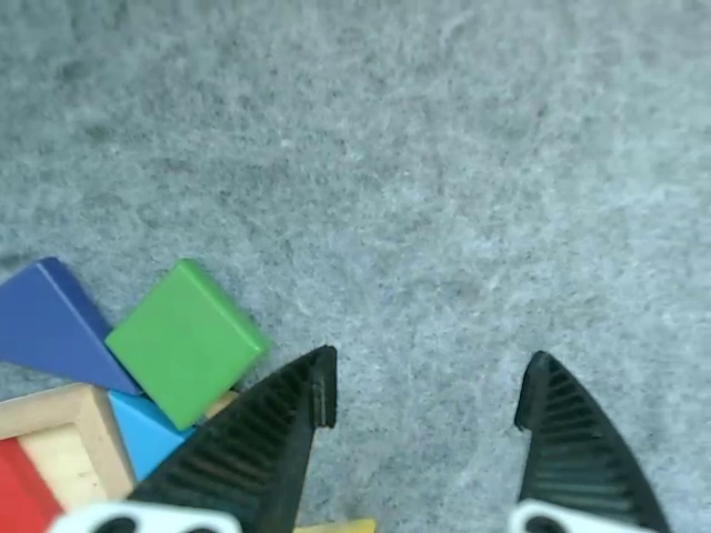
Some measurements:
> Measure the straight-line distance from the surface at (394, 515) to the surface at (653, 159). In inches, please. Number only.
5.1
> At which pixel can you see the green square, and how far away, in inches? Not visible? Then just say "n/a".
(187, 339), 5.5 in
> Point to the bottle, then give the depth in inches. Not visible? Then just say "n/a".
n/a
